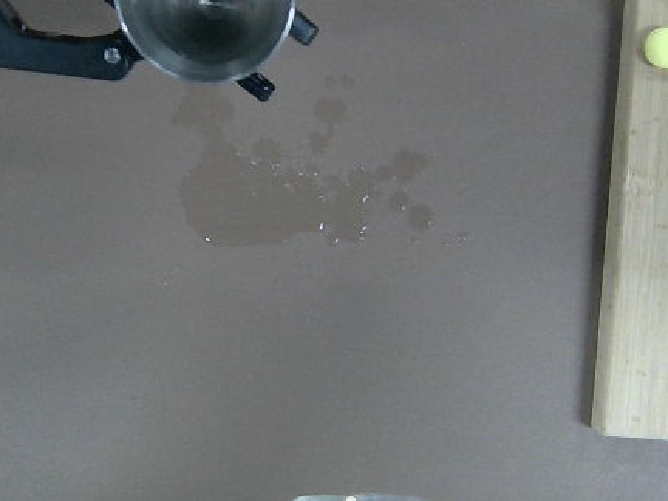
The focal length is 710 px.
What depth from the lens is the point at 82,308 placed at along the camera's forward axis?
0.410 metres

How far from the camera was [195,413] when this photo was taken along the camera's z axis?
1.356ft

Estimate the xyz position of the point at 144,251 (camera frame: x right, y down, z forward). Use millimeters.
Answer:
(-110, 0, 412)

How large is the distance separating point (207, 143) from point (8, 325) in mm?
157

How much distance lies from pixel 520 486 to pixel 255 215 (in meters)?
0.223

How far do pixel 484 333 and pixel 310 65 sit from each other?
0.612 ft

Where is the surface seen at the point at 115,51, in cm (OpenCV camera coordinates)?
(-6.9, -6.2, 22.4)

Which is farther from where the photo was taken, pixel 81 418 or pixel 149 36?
pixel 81 418

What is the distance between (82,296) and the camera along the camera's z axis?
410 mm

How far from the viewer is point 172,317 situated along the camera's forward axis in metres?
0.413

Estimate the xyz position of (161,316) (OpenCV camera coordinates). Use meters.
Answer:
(-0.101, 0.038, 0.413)

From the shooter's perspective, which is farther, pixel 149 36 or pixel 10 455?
pixel 10 455

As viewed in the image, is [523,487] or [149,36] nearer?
[149,36]

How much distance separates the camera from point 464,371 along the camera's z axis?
0.421 m

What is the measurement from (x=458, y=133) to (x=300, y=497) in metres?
0.232

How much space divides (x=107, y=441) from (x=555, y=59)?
34.4 cm

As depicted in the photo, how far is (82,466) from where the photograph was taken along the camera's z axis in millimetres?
410

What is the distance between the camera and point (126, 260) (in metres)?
0.412

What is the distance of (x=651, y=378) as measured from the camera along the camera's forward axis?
1.344ft

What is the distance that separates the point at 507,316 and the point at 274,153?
6.55 inches

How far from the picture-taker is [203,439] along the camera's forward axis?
41.3 centimetres
